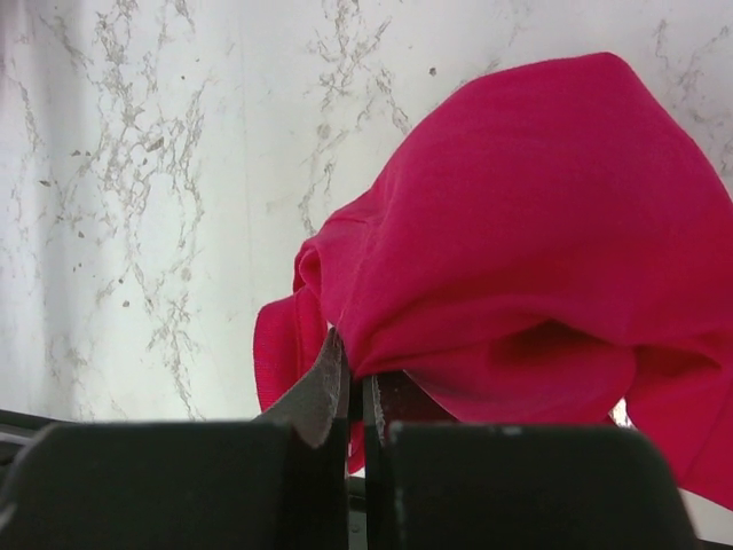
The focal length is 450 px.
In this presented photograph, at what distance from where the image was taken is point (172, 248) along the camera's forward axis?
1.438ft

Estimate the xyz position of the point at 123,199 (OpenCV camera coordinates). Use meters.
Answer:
(-0.253, -0.080, 0.466)

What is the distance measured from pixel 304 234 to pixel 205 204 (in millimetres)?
113

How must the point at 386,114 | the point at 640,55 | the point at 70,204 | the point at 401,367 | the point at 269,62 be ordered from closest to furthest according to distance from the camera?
the point at 401,367, the point at 640,55, the point at 386,114, the point at 269,62, the point at 70,204

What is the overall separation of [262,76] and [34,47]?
342 millimetres

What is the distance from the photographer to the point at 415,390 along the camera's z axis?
9.3 cm

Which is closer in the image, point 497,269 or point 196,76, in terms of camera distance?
point 497,269

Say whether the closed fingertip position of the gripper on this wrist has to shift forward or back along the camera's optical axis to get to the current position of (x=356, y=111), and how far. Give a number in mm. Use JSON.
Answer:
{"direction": "forward", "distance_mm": 200}

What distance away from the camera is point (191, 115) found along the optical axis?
0.421 metres

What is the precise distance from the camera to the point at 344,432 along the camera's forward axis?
6.9cm

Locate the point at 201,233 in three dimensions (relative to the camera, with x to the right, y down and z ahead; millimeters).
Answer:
(-154, -40, 421)

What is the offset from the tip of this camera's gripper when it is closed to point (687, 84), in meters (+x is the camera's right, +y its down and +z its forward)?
(0.190, -0.133, 0.109)

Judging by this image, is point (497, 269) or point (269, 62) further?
point (269, 62)

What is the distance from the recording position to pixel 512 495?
31 millimetres

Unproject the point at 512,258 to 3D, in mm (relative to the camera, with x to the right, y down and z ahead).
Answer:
(43, -5, 129)

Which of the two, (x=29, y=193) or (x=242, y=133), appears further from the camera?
(x=29, y=193)

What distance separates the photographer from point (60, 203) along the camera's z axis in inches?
20.14

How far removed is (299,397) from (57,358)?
56.4cm

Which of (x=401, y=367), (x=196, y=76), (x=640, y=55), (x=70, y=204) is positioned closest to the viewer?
(x=401, y=367)

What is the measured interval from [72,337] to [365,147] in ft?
1.351

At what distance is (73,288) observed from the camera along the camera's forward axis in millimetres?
506

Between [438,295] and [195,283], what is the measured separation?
1.167 ft

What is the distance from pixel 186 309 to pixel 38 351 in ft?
0.842

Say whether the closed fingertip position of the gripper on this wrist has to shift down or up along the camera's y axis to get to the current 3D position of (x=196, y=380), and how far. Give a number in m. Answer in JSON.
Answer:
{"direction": "down", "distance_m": 0.081}

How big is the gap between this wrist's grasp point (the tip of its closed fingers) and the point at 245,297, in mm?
273

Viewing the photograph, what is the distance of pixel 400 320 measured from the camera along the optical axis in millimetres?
117

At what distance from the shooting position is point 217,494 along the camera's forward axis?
0.102 ft
